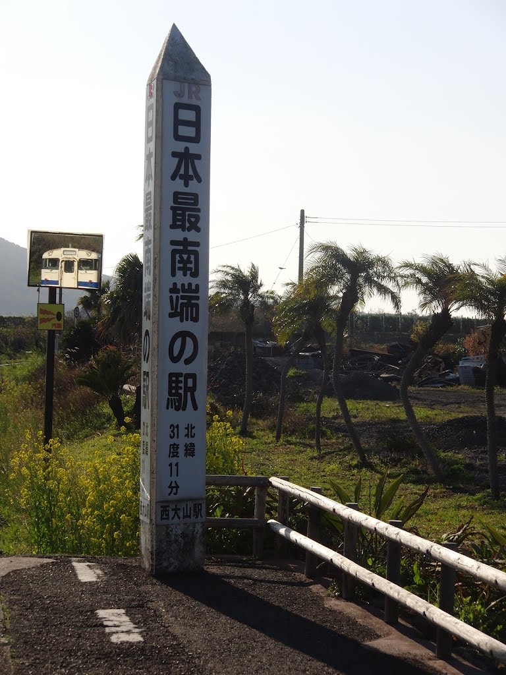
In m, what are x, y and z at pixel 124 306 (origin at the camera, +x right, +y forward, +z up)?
(-4.55, 27.80, 1.11)

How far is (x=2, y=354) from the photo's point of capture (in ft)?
164

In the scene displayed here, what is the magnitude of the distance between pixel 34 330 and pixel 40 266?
40306mm

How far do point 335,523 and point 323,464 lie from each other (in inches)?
472

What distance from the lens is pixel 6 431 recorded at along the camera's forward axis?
19359 millimetres

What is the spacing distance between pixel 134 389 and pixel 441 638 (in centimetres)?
2629

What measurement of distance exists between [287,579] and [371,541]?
807 millimetres

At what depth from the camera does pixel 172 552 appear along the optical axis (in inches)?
267

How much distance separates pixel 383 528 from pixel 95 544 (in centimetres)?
412

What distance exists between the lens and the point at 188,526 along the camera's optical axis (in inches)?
271

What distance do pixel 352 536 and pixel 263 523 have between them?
1.66 metres

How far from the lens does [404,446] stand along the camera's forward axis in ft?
68.9

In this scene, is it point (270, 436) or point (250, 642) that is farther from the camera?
point (270, 436)

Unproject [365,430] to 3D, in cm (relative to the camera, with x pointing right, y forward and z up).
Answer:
(353, 2469, -293)

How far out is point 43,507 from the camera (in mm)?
9461

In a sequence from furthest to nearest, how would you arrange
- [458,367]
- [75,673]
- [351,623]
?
[458,367] → [351,623] → [75,673]

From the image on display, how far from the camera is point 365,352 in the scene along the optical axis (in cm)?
4928

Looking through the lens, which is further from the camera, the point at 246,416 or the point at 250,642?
the point at 246,416

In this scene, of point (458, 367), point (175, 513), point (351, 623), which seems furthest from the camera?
point (458, 367)

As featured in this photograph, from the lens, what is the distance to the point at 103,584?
6.31 m

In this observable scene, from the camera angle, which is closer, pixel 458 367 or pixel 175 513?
pixel 175 513

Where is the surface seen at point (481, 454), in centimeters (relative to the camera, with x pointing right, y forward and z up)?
(601, 2064, -307)

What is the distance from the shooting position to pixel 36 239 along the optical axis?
50.1 feet
